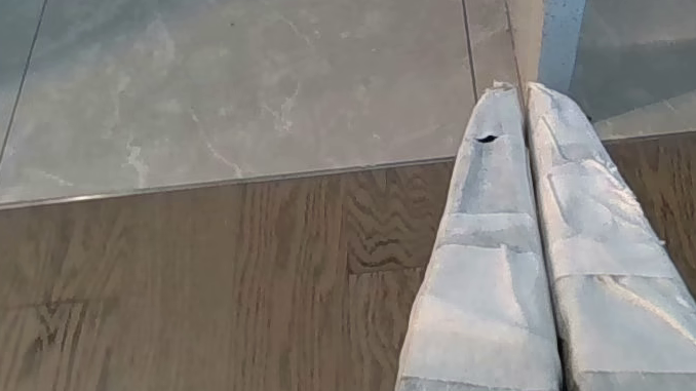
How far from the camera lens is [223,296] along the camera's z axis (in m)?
0.80

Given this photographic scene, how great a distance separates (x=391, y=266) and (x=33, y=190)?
0.46 metres

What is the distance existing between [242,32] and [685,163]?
0.63 metres

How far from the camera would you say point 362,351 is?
74.3 cm

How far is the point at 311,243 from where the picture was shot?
809 mm

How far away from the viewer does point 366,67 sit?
2.978 feet

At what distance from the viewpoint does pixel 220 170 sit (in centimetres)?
87.3

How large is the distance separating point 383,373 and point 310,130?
322 mm

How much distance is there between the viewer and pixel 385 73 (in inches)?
35.33

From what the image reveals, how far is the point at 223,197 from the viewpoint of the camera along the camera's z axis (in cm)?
85.6

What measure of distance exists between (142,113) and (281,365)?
1.304ft

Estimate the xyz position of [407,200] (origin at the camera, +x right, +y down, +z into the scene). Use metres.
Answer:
(0.073, 0.006, 0.811)

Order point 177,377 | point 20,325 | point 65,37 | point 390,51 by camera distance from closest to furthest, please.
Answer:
point 177,377 < point 20,325 < point 390,51 < point 65,37

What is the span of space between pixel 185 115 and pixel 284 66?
14.5cm

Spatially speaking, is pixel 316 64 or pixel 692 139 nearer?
pixel 692 139

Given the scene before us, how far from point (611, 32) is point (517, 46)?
0.15 meters

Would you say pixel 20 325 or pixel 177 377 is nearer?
pixel 177 377

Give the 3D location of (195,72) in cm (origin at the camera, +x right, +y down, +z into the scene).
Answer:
(-20.5, -17.0, 95.1)

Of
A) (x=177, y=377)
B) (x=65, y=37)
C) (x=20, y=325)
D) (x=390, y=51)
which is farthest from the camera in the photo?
(x=65, y=37)

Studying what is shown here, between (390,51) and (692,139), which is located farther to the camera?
(390,51)

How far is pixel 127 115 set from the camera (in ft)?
3.07

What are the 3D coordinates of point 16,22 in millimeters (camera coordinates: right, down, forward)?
(-477, -256, 1049)

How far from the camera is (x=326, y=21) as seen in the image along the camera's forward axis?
0.96 metres
